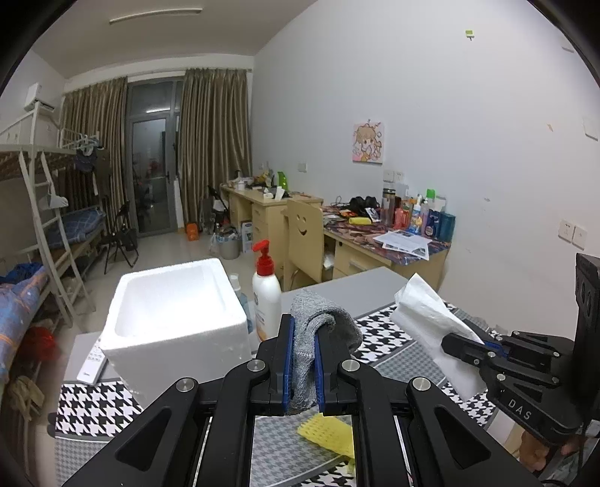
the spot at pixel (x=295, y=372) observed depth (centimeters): 10
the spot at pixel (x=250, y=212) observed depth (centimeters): 265
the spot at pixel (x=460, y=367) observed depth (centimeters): 15
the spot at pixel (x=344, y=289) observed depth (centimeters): 62
